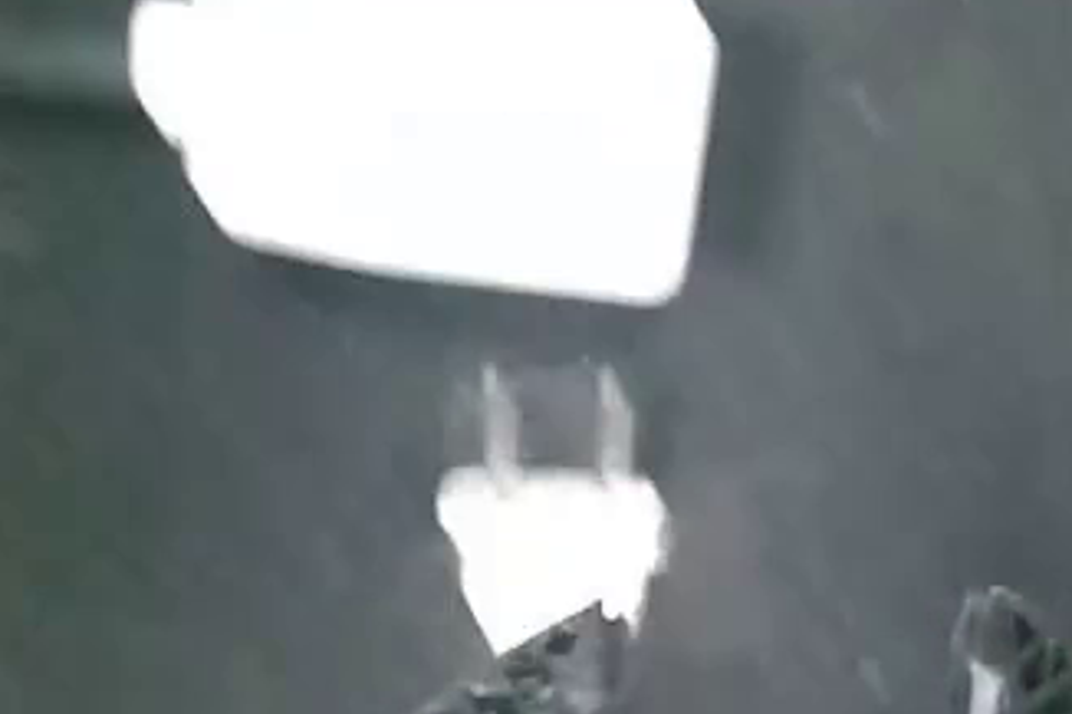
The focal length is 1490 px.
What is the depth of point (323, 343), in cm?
17.1
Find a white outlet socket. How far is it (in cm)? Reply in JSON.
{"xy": [435, 116], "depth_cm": 14.7}
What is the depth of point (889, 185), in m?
0.166
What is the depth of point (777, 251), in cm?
16.8
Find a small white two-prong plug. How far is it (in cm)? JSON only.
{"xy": [554, 534], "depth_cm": 17.7}
